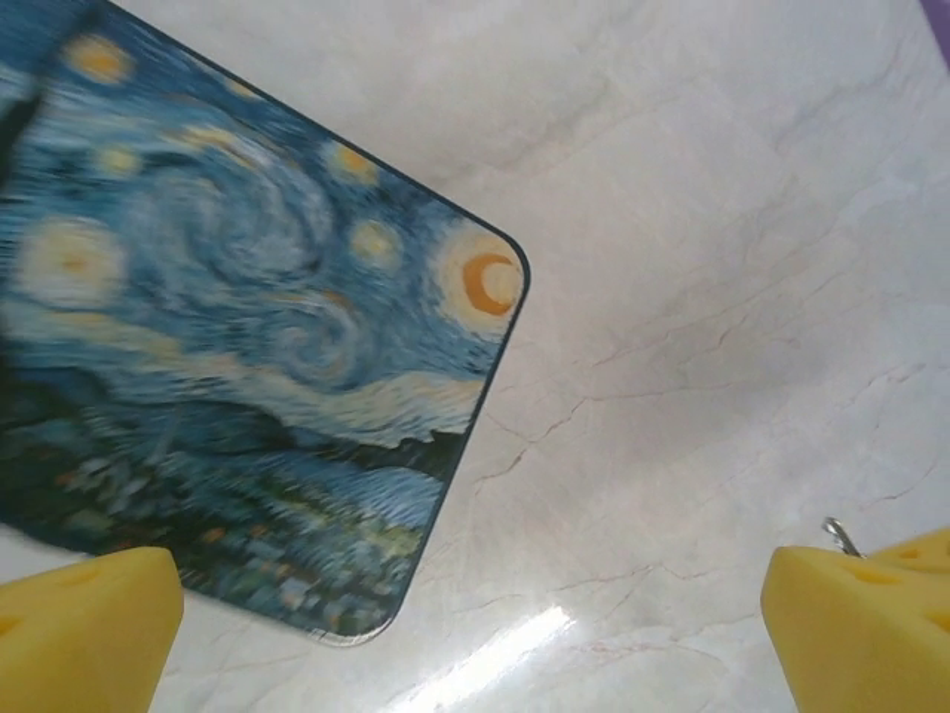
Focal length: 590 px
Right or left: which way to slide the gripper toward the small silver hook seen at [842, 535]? Right.
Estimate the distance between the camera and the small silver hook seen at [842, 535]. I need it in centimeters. 31.9 cm.
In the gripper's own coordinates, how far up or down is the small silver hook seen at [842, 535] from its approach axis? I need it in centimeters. Down 15.6 cm.
